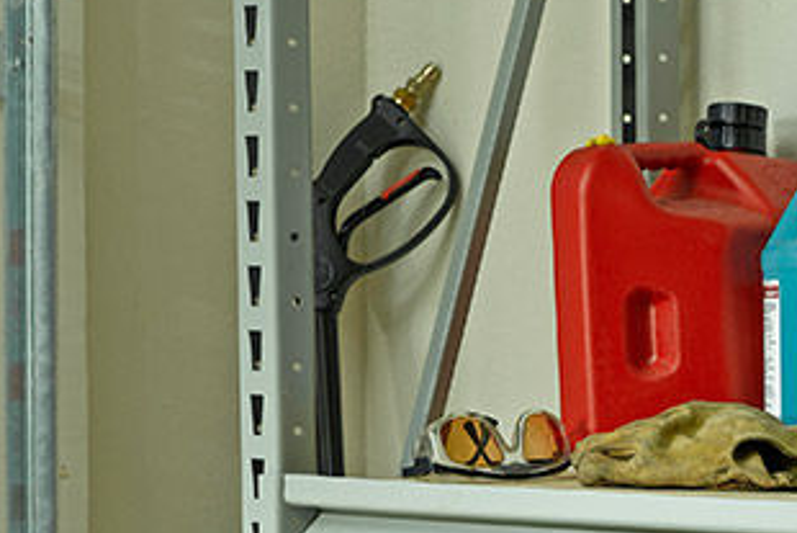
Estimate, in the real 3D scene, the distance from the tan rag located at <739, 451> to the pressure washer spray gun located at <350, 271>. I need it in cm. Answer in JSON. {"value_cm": 65}
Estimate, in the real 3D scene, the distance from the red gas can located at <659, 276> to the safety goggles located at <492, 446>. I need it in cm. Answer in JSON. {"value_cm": 19}
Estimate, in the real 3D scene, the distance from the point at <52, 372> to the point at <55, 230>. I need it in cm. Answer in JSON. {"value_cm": 12}
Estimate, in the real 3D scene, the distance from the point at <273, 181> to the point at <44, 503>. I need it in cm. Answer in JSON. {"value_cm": 41}
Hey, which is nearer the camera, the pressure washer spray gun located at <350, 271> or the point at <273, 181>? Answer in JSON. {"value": "point at <273, 181>"}
